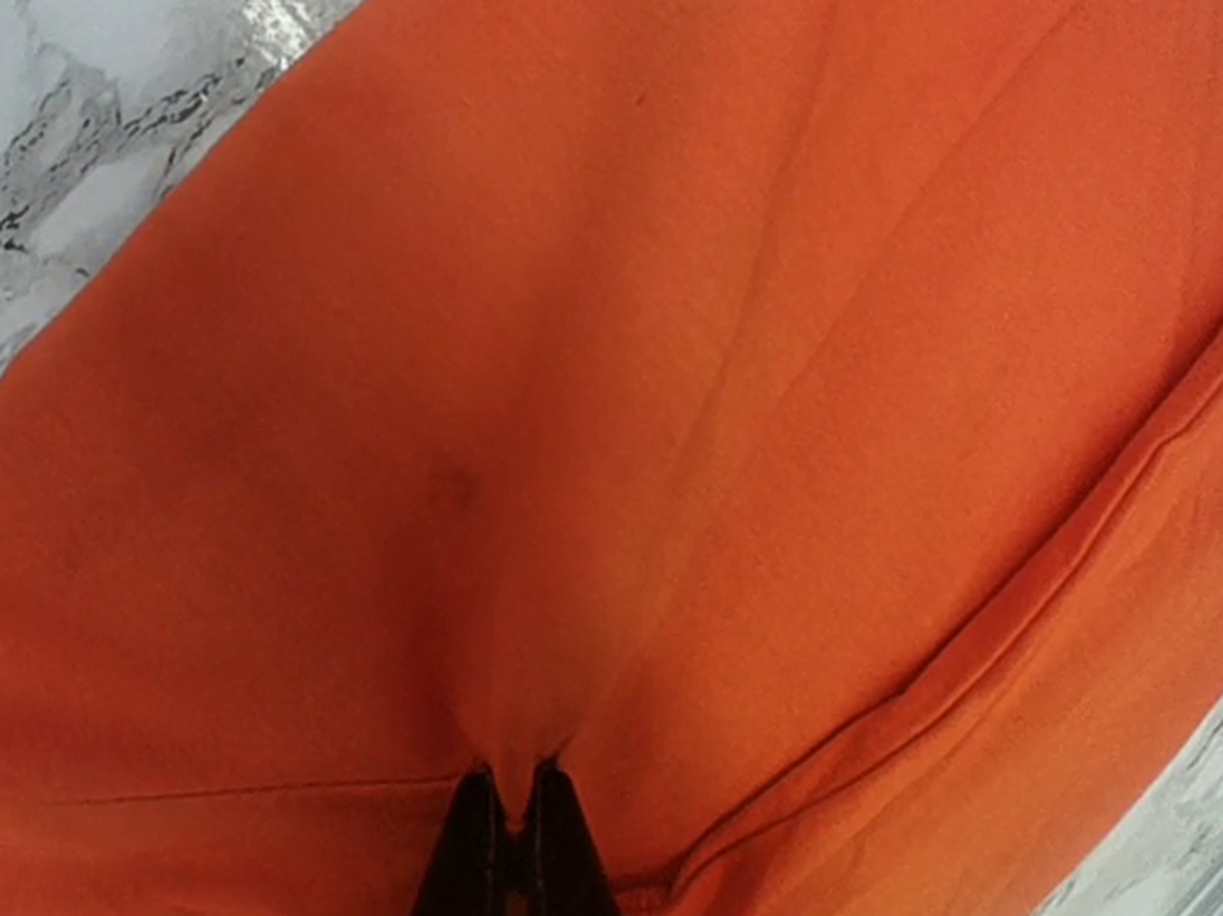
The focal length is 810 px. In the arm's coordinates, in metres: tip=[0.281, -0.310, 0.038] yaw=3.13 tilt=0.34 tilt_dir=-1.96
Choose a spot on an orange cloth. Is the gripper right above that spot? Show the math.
Orange cloth: at (695, 364)
Where the gripper would land: (499, 728)
Gap right in the picture: about 0.028 m
Gap up in the picture: about 0.053 m
Picture right, in the arm's axes = (cos(yaw), sin(yaw)) = (cos(3.13), sin(3.13)) = (-1.000, 0.012)
Picture up, in the arm's axes = (-sin(yaw), cos(yaw)) = (-0.012, -1.000)
Move = gap right * picture right + gap up * picture up = 0.028 * (-1.000, 0.012) + 0.053 * (-0.012, -1.000) = (-0.029, -0.053) m
New position = tip + move = (0.281, -0.310) + (-0.029, -0.053) = (0.252, -0.363) m
Length of the move = sqrt((-0.029)^2 + (-0.053)^2) = 0.060 m
Lined up (within 0.02 m)? 0.060 >= 0.02, so no
